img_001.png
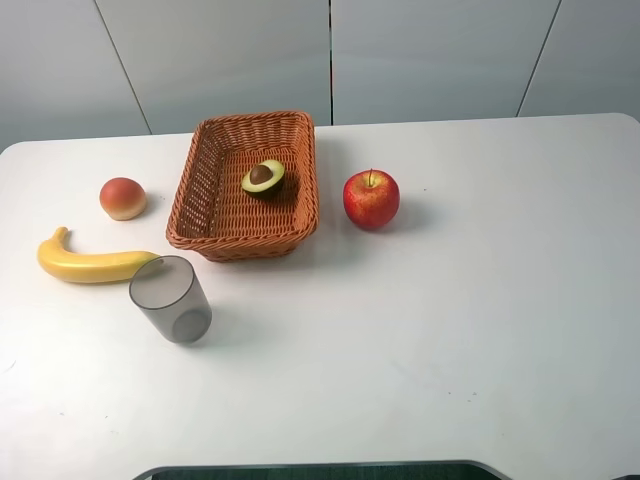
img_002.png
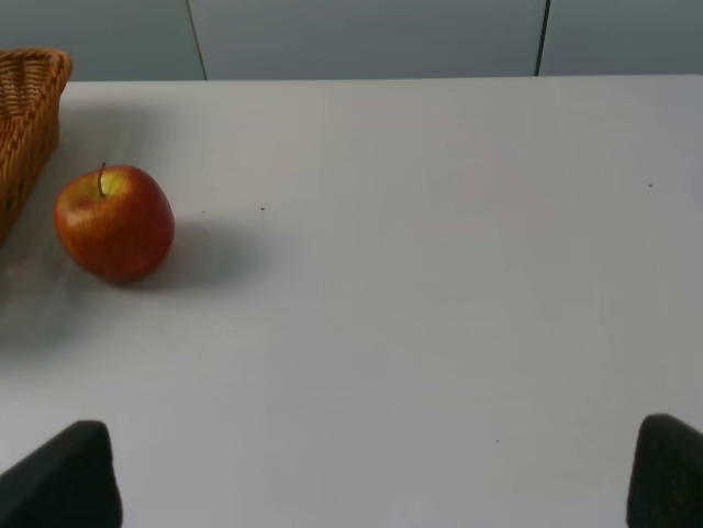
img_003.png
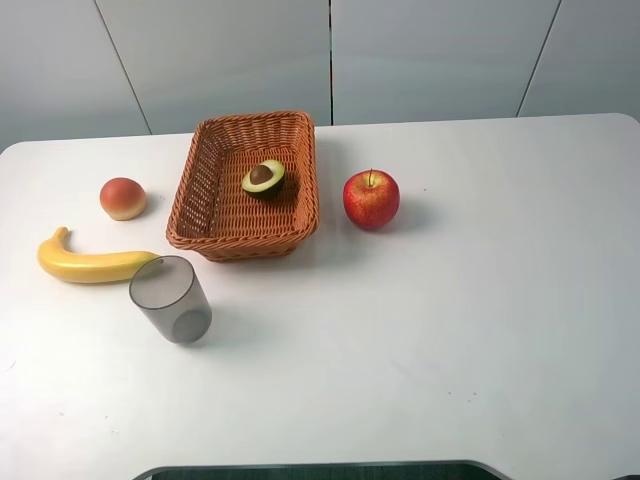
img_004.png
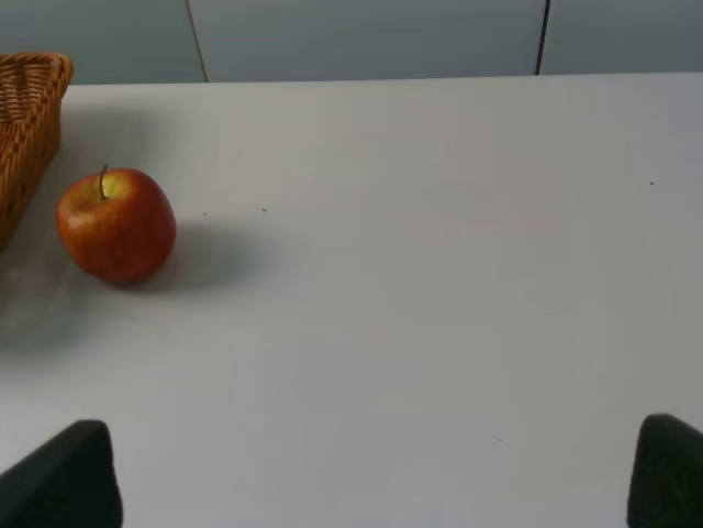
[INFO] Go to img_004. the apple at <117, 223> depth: 0.471 m
